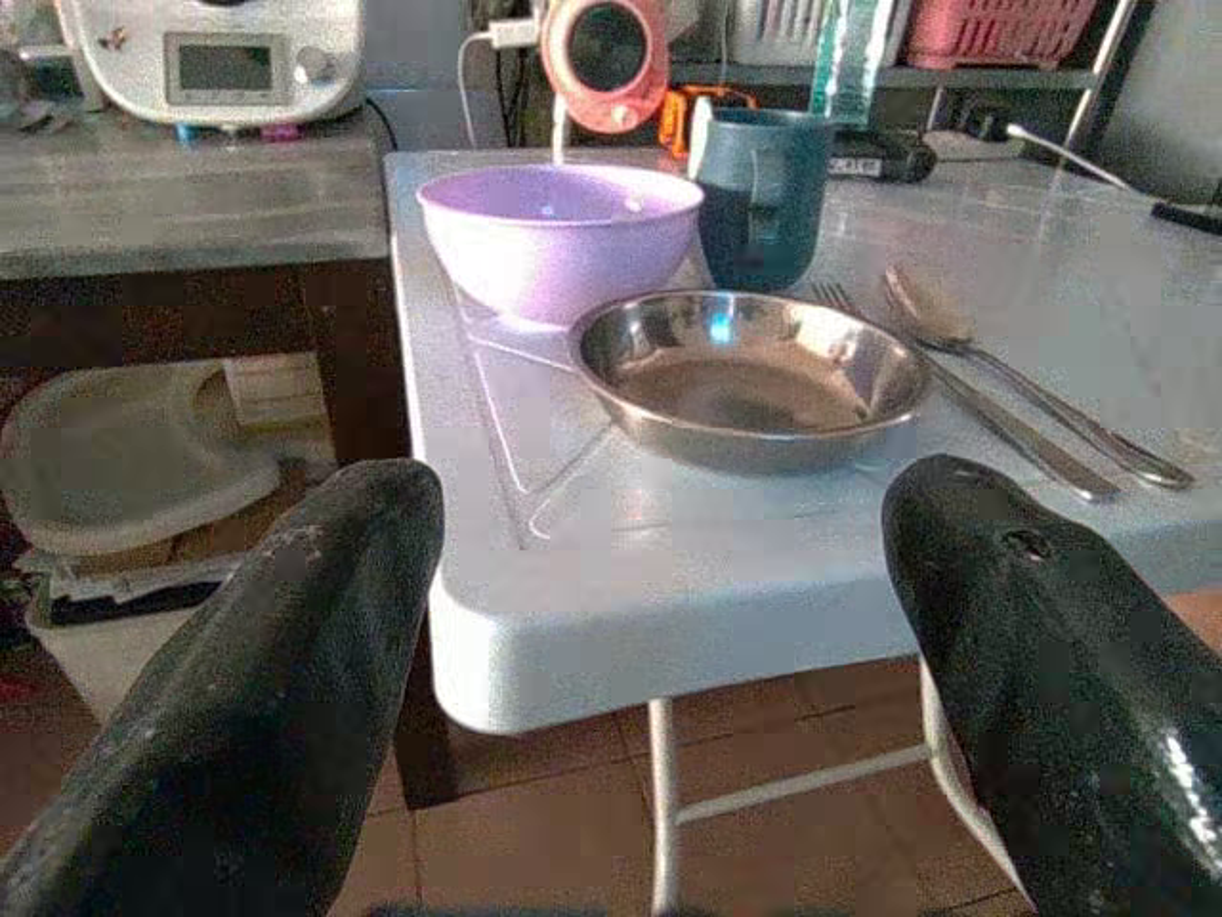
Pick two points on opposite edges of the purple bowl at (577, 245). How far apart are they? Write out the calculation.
Actual span: about 12.1 cm
Opposite edges: (433, 242), (688, 248)
Span in pixels = sqrt((688 - 433)^2 + (248 - 242)^2) = 255 px
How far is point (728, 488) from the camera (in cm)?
27.1
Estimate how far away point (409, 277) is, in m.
0.460
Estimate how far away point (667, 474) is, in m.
0.278
